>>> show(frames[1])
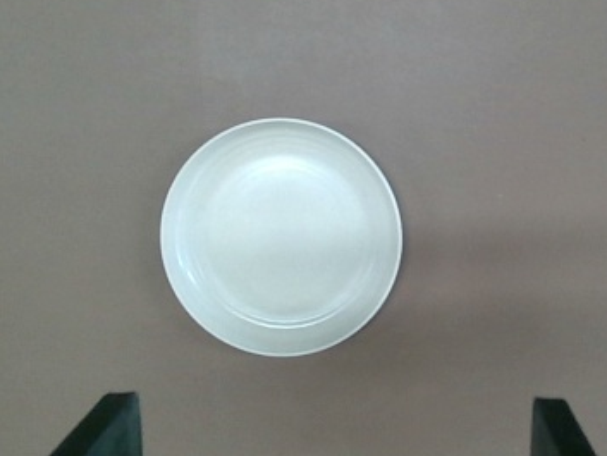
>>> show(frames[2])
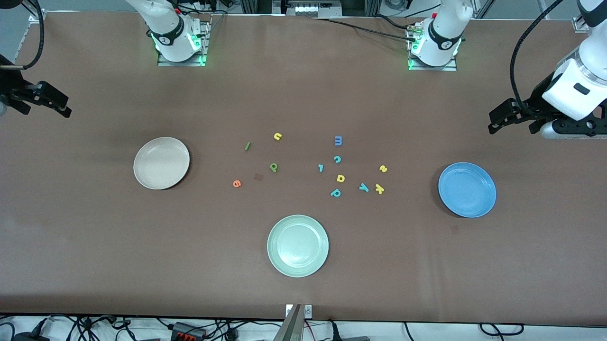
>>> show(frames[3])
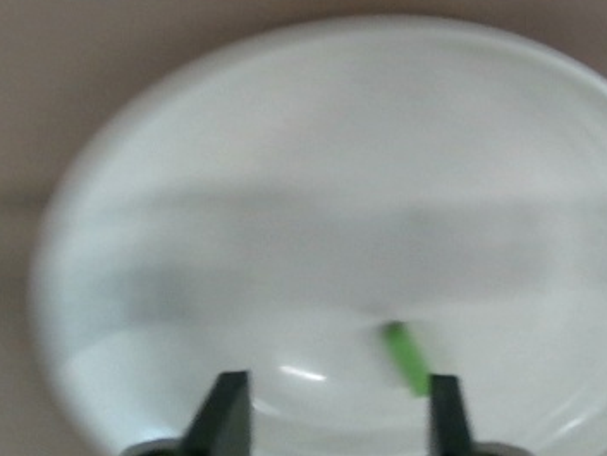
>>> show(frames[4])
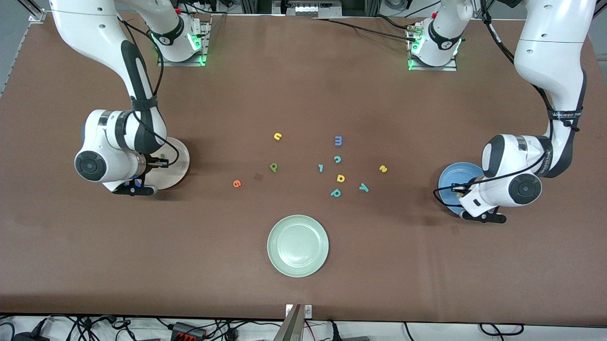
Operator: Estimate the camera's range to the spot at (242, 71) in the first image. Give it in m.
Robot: Depth: 0.559m.
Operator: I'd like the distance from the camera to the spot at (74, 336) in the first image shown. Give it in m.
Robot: Roughly 0.615m from the viewpoint.
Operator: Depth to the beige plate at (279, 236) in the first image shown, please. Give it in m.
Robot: It's about 0.575m away.
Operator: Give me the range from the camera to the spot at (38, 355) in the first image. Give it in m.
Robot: 0.622m or so.
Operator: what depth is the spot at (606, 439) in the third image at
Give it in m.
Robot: 0.226m or so.
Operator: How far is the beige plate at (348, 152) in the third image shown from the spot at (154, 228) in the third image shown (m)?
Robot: I get 0.062m.
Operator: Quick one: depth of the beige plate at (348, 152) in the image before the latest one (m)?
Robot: About 0.191m.
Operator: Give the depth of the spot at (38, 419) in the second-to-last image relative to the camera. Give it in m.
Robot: 0.261m from the camera.
